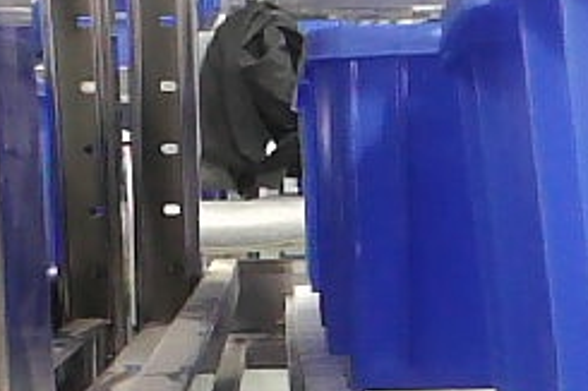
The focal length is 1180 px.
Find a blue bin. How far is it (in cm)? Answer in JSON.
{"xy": [390, 209], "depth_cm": 53.5}
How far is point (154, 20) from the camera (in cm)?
88.9
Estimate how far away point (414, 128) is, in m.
0.524
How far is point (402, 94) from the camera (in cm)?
52.2
